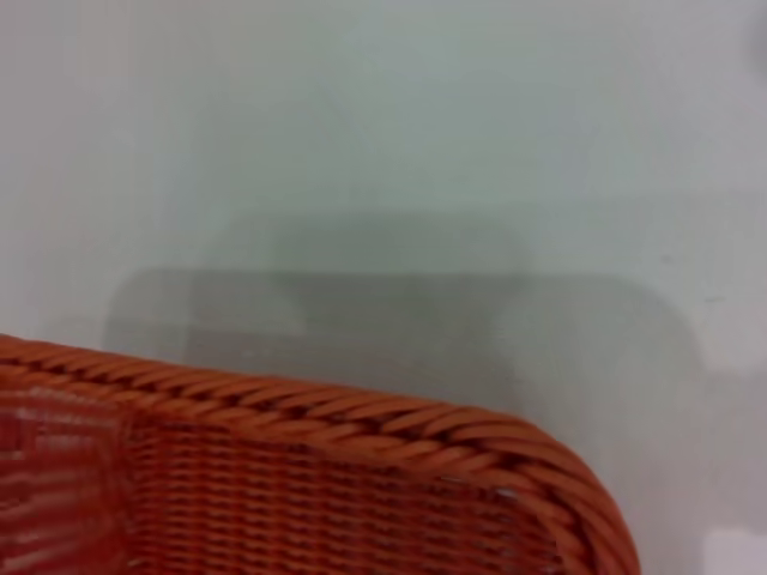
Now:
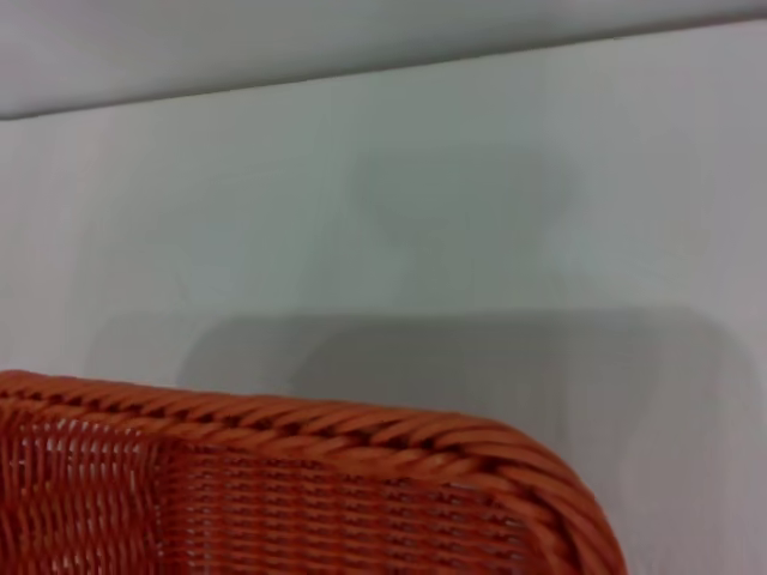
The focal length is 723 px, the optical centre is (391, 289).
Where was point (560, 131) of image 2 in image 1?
out of view
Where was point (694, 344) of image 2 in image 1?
out of view
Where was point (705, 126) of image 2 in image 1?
out of view
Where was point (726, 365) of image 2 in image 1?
out of view
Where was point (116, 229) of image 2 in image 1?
out of view
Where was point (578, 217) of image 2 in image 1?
out of view
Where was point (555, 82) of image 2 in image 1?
out of view
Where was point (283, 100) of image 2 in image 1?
out of view
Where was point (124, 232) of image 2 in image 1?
out of view
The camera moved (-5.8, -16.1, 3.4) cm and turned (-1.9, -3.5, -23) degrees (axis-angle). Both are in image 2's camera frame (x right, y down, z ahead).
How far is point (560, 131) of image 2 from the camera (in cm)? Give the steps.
In image 1: out of view, so can't triangulate
Depth by eye ≈ 33.4 cm
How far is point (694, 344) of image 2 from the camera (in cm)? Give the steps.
In image 1: out of view, so can't triangulate
Depth by eye ≈ 28.2 cm
